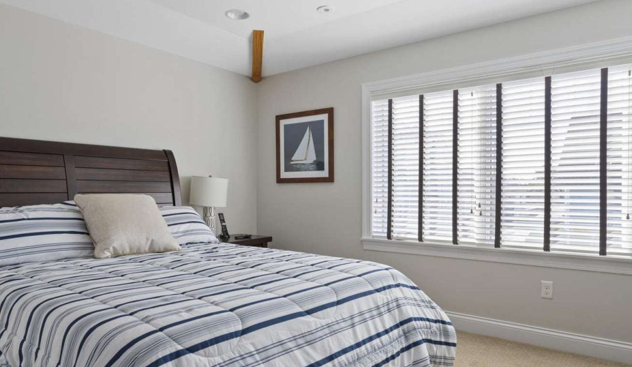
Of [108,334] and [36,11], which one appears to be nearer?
[108,334]

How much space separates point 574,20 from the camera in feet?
9.77

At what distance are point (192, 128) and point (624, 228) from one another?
335cm

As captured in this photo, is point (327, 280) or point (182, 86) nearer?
point (327, 280)

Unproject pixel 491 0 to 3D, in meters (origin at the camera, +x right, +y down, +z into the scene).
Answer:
(1.16, -1.22, 2.95)

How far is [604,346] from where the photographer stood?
2929mm

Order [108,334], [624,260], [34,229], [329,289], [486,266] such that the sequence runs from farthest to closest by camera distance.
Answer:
[486,266] > [624,260] > [34,229] > [329,289] > [108,334]

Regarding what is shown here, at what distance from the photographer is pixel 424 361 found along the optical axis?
2.03 metres

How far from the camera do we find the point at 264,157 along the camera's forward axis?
4.60m

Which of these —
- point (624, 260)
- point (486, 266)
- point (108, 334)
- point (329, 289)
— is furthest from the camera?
point (486, 266)

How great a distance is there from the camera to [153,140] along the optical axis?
3643mm

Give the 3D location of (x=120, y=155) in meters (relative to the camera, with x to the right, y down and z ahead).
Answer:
(-1.50, -0.21, 3.31)

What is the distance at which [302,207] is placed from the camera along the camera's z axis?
4308 mm

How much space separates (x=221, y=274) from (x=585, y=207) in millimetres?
2448

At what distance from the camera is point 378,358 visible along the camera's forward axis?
5.99ft

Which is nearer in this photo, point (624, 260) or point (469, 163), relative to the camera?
point (624, 260)

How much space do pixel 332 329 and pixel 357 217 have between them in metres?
2.34

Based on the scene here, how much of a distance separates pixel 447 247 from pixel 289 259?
1.65 metres

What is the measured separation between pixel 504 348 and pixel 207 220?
2513 mm

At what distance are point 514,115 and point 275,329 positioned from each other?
2572 mm

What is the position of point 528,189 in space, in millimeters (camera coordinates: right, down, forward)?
(1505, 40, 3200)

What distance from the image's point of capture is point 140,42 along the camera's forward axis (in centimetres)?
349

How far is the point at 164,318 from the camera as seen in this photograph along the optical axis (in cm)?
133
